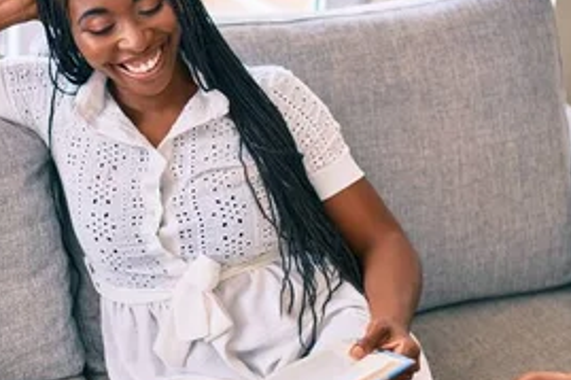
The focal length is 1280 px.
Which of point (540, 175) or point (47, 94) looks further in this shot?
point (540, 175)

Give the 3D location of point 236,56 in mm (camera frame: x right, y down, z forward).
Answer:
(-67, -183, 1765)

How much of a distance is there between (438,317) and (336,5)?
3.30ft

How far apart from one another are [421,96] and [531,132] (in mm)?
205

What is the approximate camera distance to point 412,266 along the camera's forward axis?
68.7 inches

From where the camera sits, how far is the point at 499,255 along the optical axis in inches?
81.4

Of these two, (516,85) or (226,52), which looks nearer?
(226,52)

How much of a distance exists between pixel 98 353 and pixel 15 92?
1.28 feet

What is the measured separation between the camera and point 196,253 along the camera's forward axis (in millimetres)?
1682

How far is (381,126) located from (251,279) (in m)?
0.40

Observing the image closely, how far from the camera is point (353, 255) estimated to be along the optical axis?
1.79 meters

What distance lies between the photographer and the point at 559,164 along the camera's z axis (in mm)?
2102

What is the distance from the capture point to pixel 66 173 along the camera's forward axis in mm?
1708

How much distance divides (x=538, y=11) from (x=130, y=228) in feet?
2.82

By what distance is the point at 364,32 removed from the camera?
6.61 ft

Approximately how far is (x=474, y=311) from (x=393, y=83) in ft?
1.28

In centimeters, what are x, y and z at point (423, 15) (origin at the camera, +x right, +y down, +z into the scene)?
(22, -28, 208)

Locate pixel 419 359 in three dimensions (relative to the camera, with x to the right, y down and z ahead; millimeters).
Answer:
(173, 220, 1661)

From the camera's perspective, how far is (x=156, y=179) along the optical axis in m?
1.65

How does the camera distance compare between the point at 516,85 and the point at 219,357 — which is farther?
the point at 516,85

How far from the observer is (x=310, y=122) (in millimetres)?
1762
